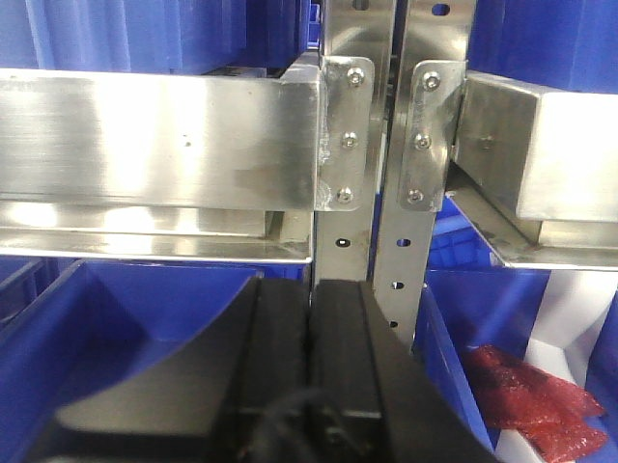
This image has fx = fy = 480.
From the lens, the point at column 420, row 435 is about 0.065 m away.
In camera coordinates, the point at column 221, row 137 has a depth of 0.238 m.
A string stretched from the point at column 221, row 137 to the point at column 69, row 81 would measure 0.076 m.
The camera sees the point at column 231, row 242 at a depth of 0.281 m.
